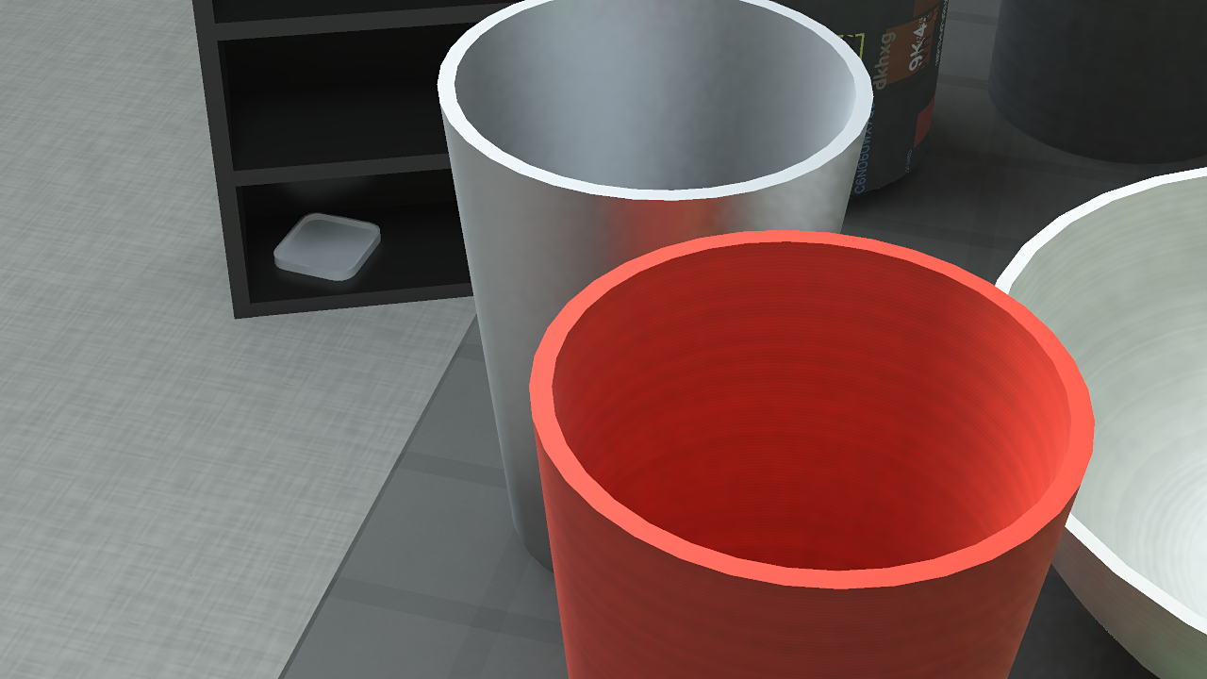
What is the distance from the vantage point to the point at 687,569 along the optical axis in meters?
0.221

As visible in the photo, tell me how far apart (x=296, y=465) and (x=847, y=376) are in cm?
146.3

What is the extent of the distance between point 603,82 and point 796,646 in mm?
170

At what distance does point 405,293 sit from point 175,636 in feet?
1.618

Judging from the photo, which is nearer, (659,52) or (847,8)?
(659,52)

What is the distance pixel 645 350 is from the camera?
0.275 m

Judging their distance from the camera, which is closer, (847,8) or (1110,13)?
(847,8)

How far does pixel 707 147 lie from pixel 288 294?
155.2cm

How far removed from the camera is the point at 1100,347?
1.304 feet

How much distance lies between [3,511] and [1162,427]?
1420mm

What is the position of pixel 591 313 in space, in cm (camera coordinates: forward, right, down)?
(26.1, -0.2, -0.4)

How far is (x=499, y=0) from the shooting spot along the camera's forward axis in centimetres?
172.6

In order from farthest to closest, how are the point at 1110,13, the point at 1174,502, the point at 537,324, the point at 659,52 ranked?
the point at 1110,13 > the point at 1174,502 > the point at 659,52 > the point at 537,324

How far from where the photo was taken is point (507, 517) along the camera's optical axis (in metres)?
0.391

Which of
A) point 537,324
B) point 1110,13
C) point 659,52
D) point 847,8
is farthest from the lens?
point 1110,13

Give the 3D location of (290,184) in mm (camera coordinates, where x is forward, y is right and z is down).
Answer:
(1980, -335, -166)

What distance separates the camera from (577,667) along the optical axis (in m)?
0.260

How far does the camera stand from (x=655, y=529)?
0.224 meters

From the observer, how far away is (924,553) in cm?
28.9

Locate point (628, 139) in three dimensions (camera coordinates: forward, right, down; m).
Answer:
(0.376, 0.005, -0.041)

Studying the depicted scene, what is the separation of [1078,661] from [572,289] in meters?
0.129

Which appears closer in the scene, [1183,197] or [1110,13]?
[1183,197]

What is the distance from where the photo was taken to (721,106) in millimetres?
369
